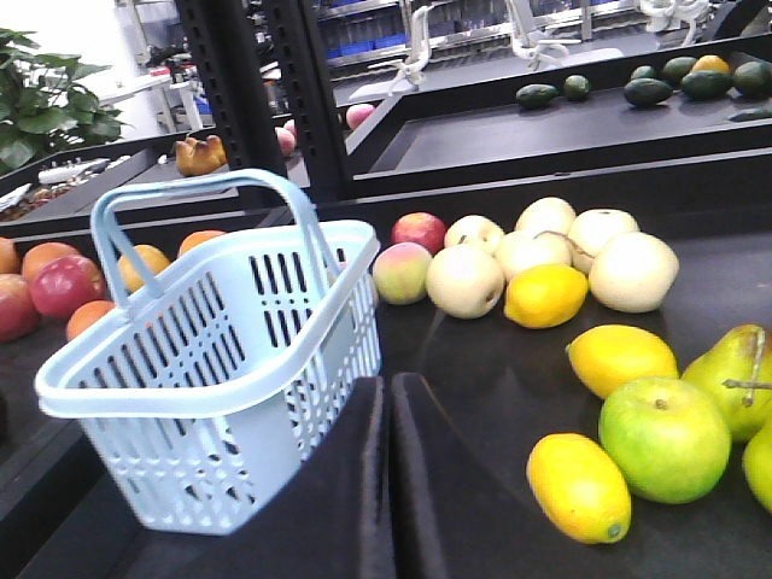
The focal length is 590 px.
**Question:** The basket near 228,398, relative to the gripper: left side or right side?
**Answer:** left

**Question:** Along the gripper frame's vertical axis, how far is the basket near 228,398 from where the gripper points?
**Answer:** 5.0 in down

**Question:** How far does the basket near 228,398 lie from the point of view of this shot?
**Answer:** ~14.0 in

